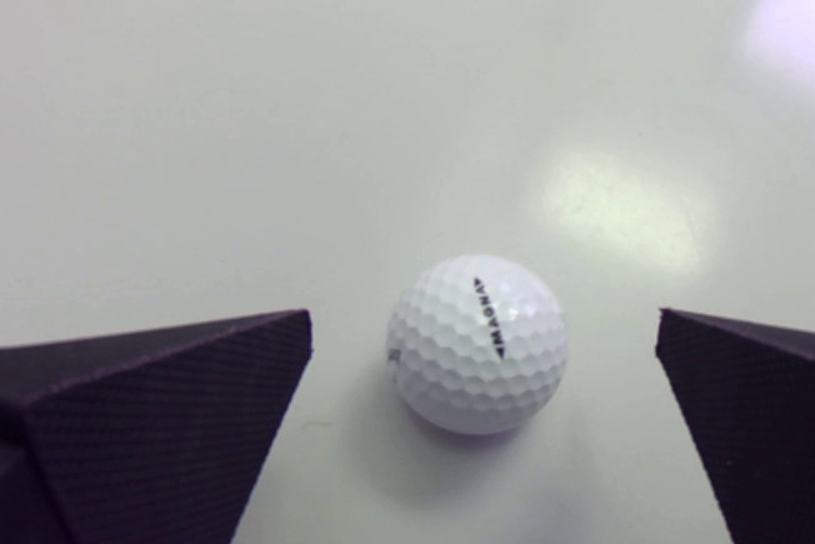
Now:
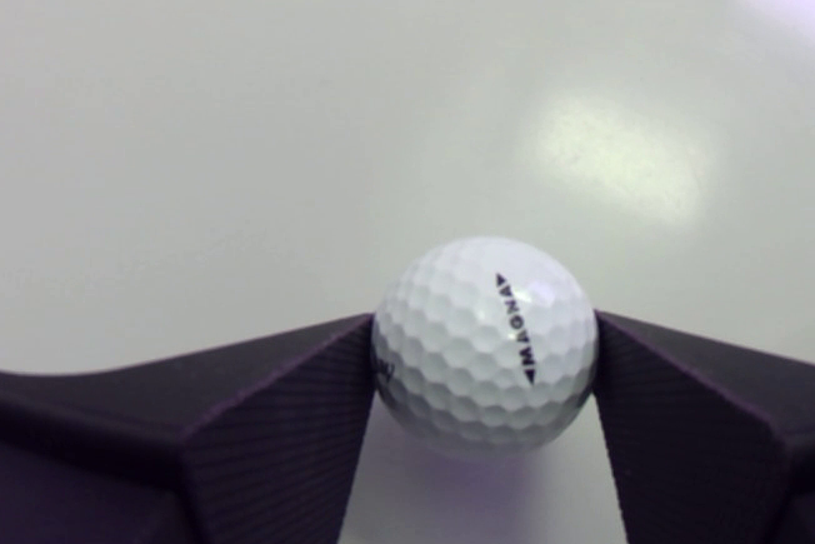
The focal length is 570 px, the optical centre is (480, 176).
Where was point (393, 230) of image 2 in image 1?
[407, 272]
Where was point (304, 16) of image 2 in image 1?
[324, 70]
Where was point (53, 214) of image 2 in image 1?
[80, 246]
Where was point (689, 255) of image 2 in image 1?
[684, 297]
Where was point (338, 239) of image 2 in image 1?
[355, 279]
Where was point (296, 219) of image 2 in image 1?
[316, 259]
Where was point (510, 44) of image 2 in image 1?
[518, 99]
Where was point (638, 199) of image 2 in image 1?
[636, 244]
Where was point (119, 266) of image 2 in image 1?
[145, 298]
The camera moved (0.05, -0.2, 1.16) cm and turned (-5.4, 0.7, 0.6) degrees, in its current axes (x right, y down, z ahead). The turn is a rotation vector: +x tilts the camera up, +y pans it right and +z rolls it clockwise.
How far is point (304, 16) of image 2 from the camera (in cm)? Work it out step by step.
Match in image 1: (324, 70)
Lens distortion: too large to triangulate
Estimated depth: about 18.7 cm
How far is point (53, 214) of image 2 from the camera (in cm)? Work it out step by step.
Match in image 1: (80, 246)
Lens distortion: too large to triangulate
Estimated depth: about 14.5 cm
